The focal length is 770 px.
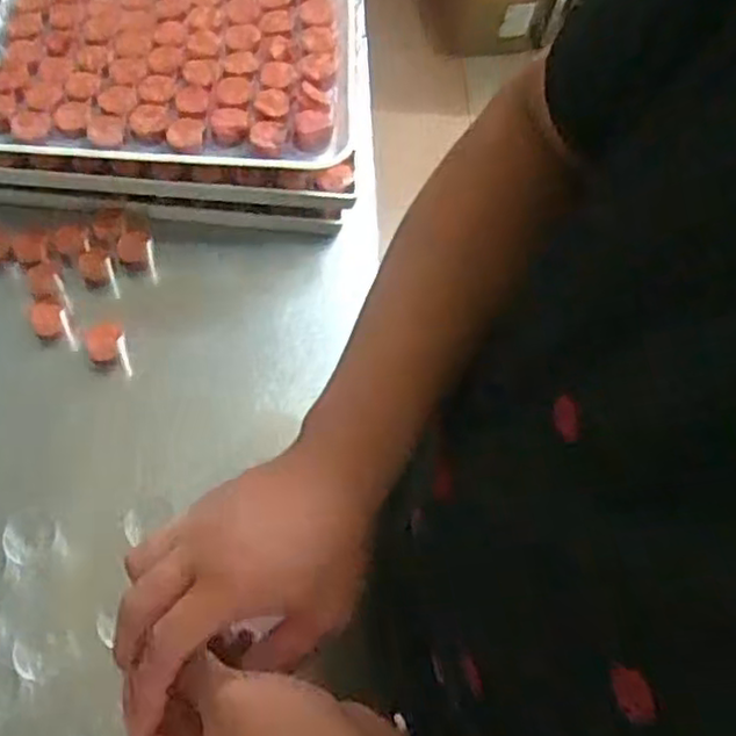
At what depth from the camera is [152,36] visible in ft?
2.595

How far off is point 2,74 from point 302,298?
1.313ft

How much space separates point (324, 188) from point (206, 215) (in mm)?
134

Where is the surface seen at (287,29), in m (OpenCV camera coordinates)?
(-0.090, -0.382, 0.827)

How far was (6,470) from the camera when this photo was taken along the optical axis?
2.884 ft

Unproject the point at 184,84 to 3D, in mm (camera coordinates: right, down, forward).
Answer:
(-196, -305, 774)

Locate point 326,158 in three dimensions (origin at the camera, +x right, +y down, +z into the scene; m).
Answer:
(-0.043, -0.211, 0.759)

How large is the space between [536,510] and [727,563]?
0.082 meters

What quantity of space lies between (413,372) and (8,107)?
0.550 meters

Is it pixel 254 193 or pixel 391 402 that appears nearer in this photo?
pixel 391 402

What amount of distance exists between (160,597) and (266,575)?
0.055m

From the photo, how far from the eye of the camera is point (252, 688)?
0.393m

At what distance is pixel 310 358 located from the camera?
2.609 feet

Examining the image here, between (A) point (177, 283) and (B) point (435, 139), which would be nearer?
(A) point (177, 283)

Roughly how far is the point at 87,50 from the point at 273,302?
0.349 meters

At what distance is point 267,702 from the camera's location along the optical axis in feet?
1.282

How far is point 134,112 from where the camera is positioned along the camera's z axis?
74.4 cm

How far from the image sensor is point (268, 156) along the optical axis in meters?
0.743

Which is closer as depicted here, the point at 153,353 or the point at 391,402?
the point at 391,402

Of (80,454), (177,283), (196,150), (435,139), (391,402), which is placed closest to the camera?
(391,402)

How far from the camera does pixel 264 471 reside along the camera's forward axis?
1.442 feet

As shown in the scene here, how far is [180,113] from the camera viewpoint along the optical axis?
2.475ft

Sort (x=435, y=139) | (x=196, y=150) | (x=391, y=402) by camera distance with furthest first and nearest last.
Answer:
(x=435, y=139) > (x=196, y=150) > (x=391, y=402)
